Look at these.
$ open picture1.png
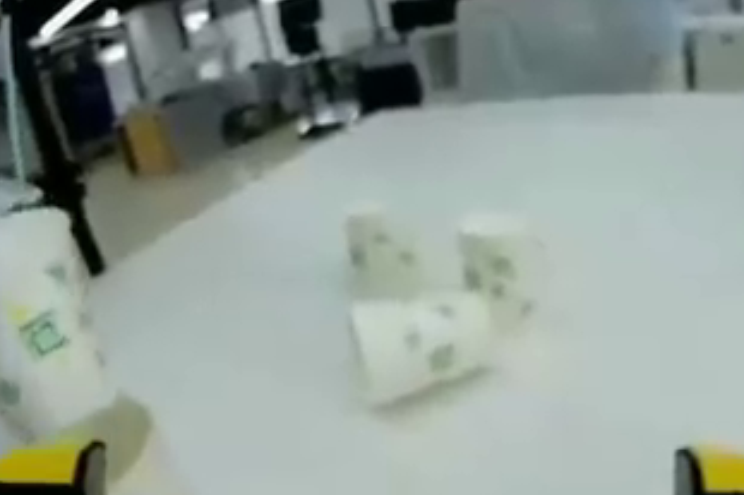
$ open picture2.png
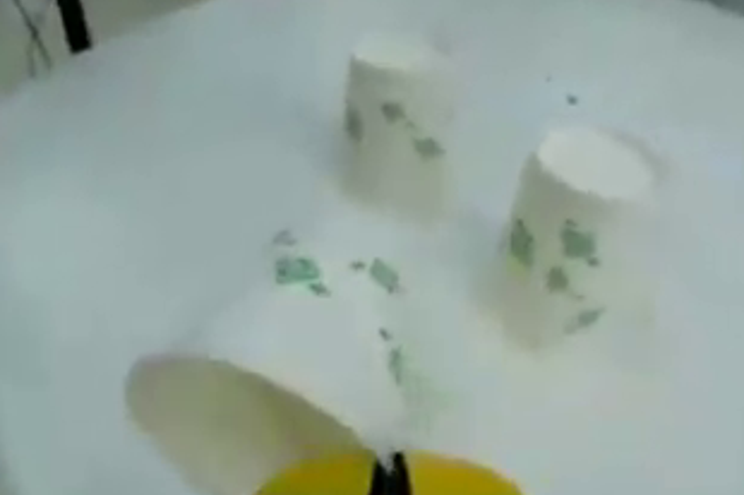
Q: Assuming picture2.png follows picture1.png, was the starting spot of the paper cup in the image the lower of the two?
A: yes
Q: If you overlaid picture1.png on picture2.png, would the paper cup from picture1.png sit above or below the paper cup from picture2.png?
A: below
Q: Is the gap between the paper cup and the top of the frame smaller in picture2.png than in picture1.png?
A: yes
